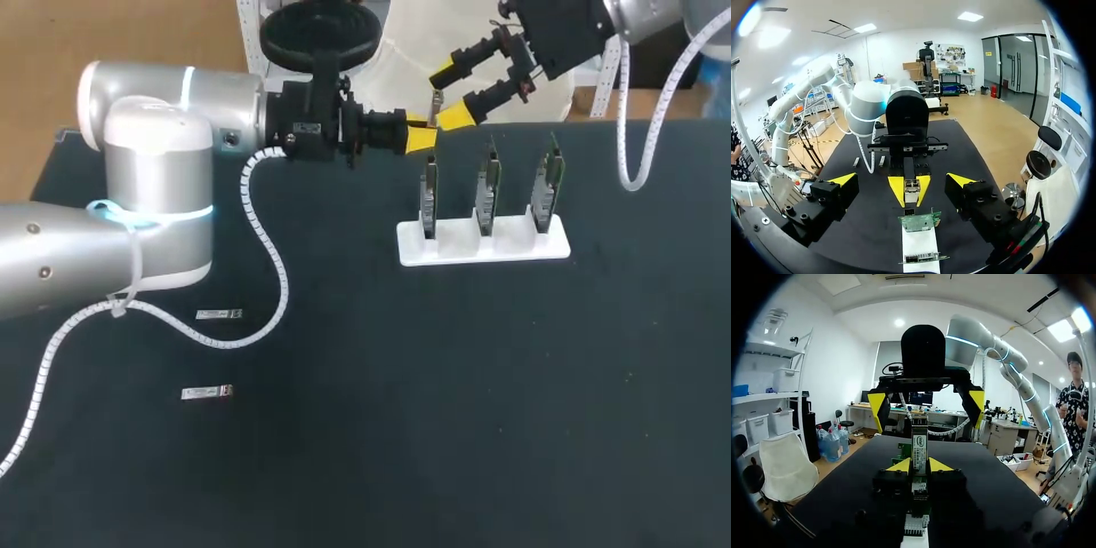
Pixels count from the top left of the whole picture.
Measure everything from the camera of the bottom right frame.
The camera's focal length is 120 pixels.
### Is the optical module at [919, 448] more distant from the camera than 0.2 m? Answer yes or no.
no

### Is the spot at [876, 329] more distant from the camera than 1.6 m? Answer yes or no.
yes

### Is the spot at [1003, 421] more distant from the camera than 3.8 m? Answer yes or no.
no

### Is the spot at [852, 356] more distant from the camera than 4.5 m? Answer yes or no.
no

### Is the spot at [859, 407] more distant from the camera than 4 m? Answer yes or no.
no

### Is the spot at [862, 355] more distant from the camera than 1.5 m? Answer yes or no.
yes

